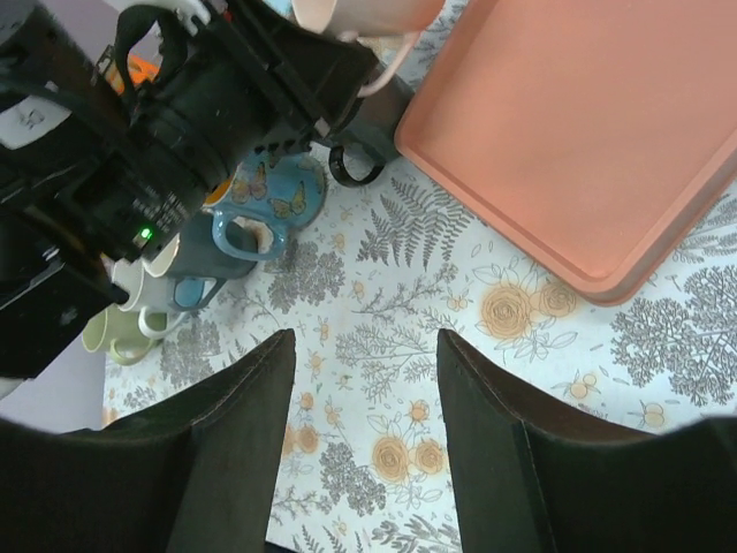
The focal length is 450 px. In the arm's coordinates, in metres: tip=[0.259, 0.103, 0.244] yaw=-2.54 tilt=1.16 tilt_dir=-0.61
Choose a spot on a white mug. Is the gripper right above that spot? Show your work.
White mug: pixel (347, 20)
Spot straight below the gripper: (565, 348)
Offset right in the picture ≈ -0.077 m
Offset up in the picture ≈ 0.204 m
Picture right, in the arm's axes = (cos(yaw), sin(yaw)) = (cos(-2.54), sin(-2.54)) = (-0.824, -0.566)
Picture up, in the arm's axes = (-sin(yaw), cos(yaw)) = (0.566, -0.824)
Move = offset right × picture right + offset up × picture up = -0.077 × (-0.824, -0.566) + 0.204 × (0.566, -0.824) = (0.179, -0.125) m
New position = tip + move = (0.259, 0.103) + (0.179, -0.125) = (0.438, -0.022) m
Distance to move = √(0.179² + (-0.125)²) = 0.218 m
Lined up (within 0.02 m)? 0.218 ≥ 0.02, so no
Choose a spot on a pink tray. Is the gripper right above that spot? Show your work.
Pink tray: pixel (577, 120)
Spot straight below the gripper: (565, 348)
Offset right in the picture ≈ 0.024 m
Offset up in the picture ≈ 0.163 m
Picture right, in the arm's axes = (cos(yaw), sin(yaw)) = (cos(-2.54), sin(-2.54)) = (-0.824, -0.566)
Picture up, in the arm's axes = (-sin(yaw), cos(yaw)) = (0.566, -0.824)
Move = offset right × picture right + offset up × picture up = 0.024 × (-0.824, -0.566) + 0.163 × (0.566, -0.824) = (0.072, -0.148) m
New position = tip + move = (0.259, 0.103) + (0.072, -0.148) = (0.331, -0.045) m
Distance to move = √(0.072² + (-0.148)²) = 0.165 m
Lined up (within 0.02 m)? 0.165 ≥ 0.02, so no
